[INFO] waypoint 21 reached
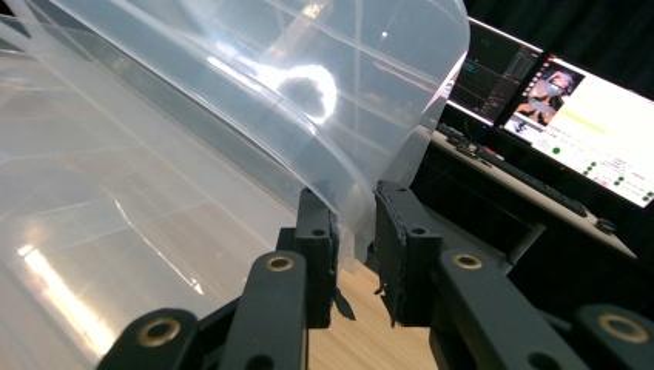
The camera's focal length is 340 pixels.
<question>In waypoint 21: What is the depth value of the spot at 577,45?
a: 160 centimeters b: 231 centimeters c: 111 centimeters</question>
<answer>a</answer>
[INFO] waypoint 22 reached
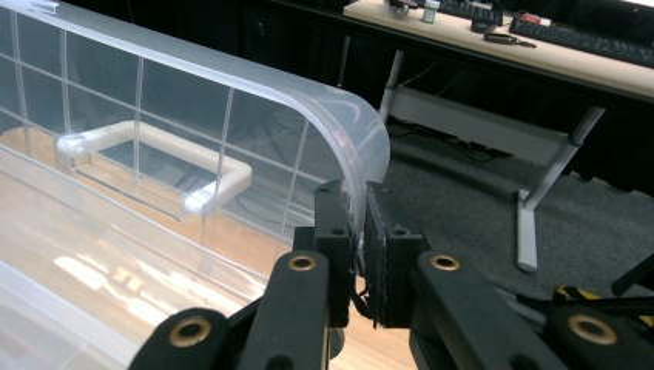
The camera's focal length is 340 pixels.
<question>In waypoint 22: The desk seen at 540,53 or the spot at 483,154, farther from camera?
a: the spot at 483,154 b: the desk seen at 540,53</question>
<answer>a</answer>
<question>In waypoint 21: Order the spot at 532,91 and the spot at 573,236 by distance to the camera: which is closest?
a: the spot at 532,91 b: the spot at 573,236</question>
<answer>b</answer>
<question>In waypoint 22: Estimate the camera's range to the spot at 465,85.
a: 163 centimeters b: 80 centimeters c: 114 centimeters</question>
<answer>a</answer>
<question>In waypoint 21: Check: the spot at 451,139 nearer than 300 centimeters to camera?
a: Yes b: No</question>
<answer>a</answer>
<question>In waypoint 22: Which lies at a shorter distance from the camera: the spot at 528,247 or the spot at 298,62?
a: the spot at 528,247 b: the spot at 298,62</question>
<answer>a</answer>
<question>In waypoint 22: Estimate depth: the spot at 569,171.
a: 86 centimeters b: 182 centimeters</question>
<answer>b</answer>
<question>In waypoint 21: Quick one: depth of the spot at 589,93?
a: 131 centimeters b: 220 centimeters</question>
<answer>a</answer>
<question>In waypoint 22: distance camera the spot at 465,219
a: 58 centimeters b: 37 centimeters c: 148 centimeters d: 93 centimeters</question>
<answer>c</answer>
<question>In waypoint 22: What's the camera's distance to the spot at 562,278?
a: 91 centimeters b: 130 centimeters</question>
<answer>b</answer>
